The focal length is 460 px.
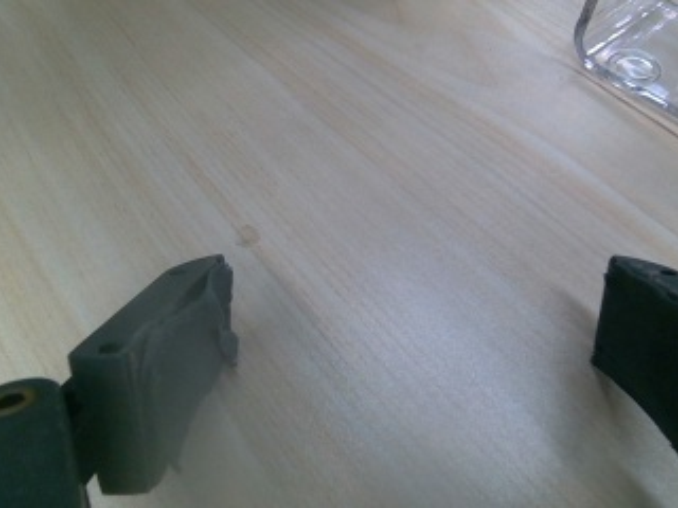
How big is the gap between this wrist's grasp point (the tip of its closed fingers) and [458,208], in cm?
2.4

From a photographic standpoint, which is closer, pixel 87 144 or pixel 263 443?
pixel 263 443

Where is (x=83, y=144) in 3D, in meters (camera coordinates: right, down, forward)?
(-0.074, -0.032, 0.139)

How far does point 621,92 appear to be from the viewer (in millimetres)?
134

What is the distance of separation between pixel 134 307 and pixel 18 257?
2.79 inches

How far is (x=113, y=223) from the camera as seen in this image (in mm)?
125

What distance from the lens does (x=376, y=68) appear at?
146 millimetres

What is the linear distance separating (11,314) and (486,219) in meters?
0.118

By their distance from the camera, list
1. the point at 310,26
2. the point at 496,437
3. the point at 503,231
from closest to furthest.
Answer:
the point at 496,437 < the point at 503,231 < the point at 310,26

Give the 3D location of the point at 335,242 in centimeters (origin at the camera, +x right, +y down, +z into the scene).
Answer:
(-0.1, -0.3, 11.7)

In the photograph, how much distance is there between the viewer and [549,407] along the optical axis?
94 mm

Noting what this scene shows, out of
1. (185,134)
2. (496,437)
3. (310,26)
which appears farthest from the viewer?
(310,26)

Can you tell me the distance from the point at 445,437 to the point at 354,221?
2.20 inches

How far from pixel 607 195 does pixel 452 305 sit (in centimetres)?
5.4

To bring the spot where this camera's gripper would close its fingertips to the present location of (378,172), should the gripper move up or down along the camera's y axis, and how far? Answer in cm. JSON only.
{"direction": "up", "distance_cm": 2.9}

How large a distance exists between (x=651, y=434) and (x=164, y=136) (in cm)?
14.4

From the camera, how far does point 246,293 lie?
11.2 cm

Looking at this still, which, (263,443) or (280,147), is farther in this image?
(280,147)

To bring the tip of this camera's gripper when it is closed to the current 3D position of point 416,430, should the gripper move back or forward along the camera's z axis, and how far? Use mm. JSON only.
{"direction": "back", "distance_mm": 18}

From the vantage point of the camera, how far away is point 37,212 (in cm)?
12.9

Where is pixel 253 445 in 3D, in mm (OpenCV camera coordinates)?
(-17, 39, 95)

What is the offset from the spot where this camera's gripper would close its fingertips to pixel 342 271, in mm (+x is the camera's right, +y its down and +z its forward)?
(-16, -2, 1)

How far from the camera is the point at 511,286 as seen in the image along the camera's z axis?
0.352 feet

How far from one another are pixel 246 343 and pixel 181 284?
31 millimetres

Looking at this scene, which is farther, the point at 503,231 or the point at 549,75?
the point at 549,75

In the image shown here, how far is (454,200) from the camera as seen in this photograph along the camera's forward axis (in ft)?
0.395

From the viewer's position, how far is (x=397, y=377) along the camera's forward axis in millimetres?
99
